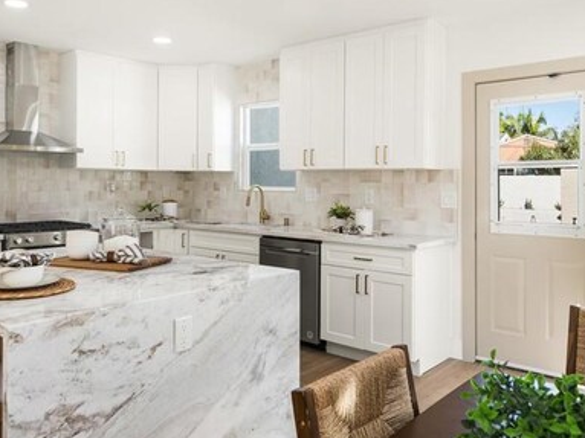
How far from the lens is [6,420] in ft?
4.82

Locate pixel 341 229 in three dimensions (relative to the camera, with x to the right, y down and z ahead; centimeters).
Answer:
(39, 8, 456)

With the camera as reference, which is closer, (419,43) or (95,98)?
(419,43)

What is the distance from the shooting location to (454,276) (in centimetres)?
427

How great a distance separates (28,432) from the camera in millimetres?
1513

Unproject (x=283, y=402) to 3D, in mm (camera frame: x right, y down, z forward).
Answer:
(-45, 788, 2410)

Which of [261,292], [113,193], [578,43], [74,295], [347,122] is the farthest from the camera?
[113,193]

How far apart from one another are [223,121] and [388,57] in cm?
195

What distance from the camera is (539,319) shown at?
154 inches

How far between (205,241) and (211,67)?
1.74 m

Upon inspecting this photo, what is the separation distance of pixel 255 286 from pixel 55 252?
4.24 feet

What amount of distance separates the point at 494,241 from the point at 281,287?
2302mm

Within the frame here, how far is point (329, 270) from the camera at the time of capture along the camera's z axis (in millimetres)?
4227

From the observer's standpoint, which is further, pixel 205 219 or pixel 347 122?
pixel 205 219

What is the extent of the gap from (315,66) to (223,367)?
3.06 m

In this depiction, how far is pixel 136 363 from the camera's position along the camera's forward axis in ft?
5.90

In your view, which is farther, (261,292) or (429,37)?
(429,37)

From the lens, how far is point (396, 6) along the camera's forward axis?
3667 mm

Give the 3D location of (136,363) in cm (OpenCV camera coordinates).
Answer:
(-52, 48, 180)

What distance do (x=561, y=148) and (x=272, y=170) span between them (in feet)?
8.56

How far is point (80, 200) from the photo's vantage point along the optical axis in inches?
203

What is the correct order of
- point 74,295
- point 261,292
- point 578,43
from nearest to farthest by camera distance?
point 74,295 < point 261,292 < point 578,43

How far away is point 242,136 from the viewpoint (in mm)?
5613
